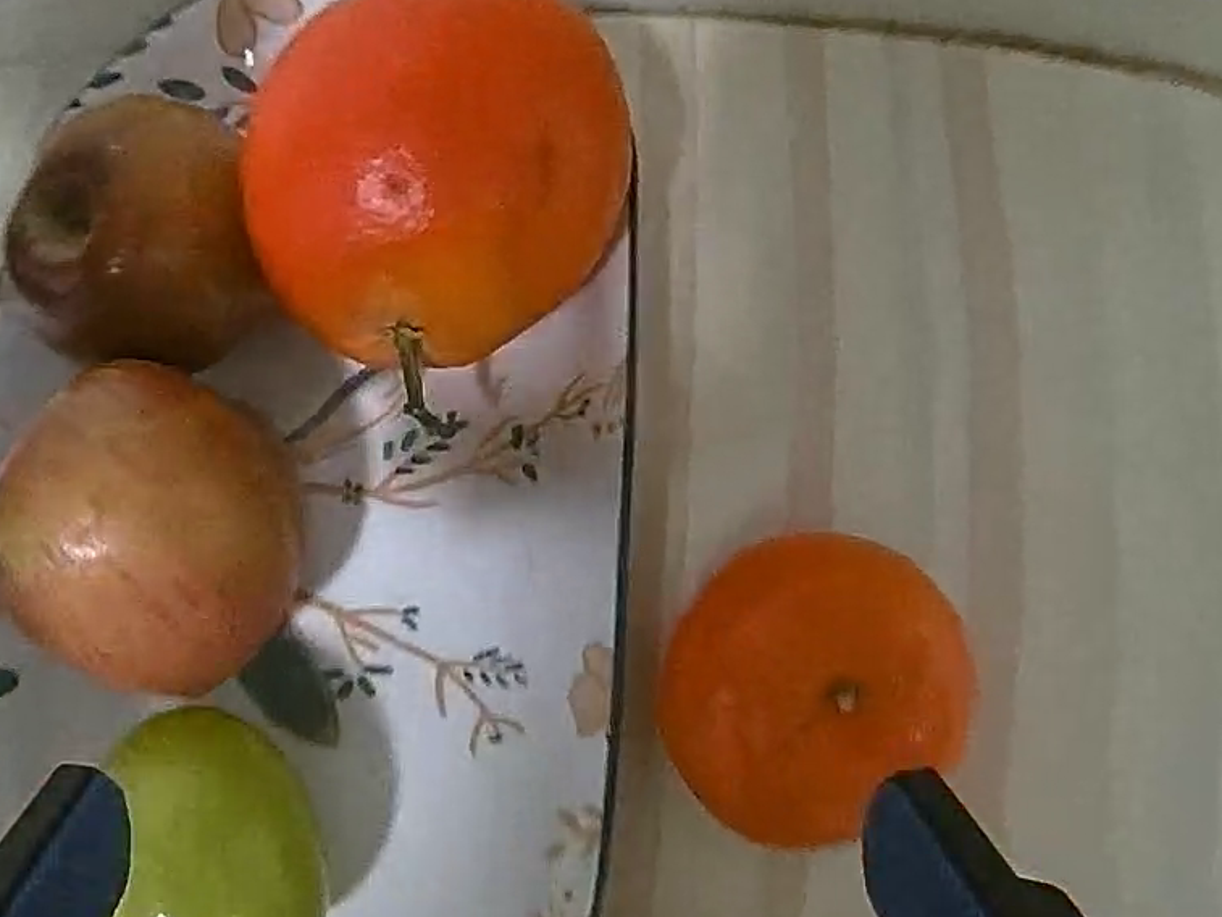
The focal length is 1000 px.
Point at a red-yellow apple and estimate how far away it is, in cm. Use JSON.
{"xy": [141, 523], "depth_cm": 17.5}
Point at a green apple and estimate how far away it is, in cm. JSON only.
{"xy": [223, 856], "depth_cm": 17.1}
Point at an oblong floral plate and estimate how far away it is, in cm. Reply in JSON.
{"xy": [499, 520], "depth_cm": 22.1}
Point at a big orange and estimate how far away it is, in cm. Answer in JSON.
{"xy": [433, 157], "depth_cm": 16.5}
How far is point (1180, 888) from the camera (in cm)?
19.0
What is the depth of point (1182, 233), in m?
0.215
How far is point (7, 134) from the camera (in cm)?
27.1
